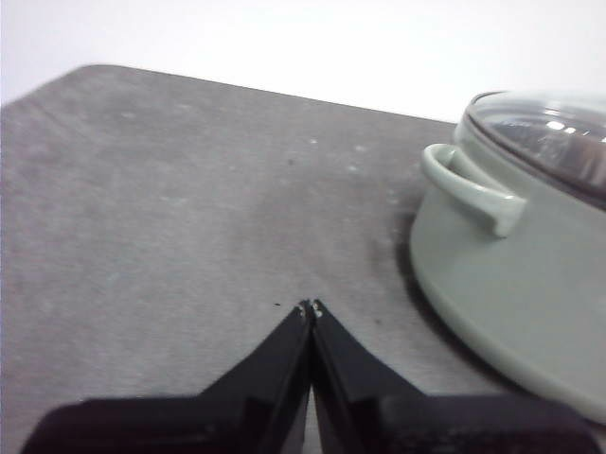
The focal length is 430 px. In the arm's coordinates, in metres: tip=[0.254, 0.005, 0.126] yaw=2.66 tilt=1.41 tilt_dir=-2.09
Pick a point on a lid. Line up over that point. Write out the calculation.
Lid: pixel (552, 130)
Where the gripper would land: below the picture
Error right in the picture ~ 0.209 m
Error up in the picture ~ 0.259 m
Picture right, in the arm's axes = (cos(yaw), sin(yaw)) = (cos(2.66), sin(2.66)) = (-0.886, 0.463)
Picture up, in the arm's axes = (-sin(yaw), cos(yaw)) = (-0.463, -0.886)
Move = error right * picture right + error up * picture up = 0.209 * (-0.886, 0.463) + 0.259 * (-0.463, -0.886) = (-0.305, -0.133) m
Goal = tip + move = (0.254, 0.005) + (-0.305, -0.133) = (-0.051, -0.128) m
Length of the move = sqrt((-0.305)**2 + (-0.133)**2) = 0.333 m
Lined up to begin with (within 0.02 m)? 0.333 >= 0.02, so no
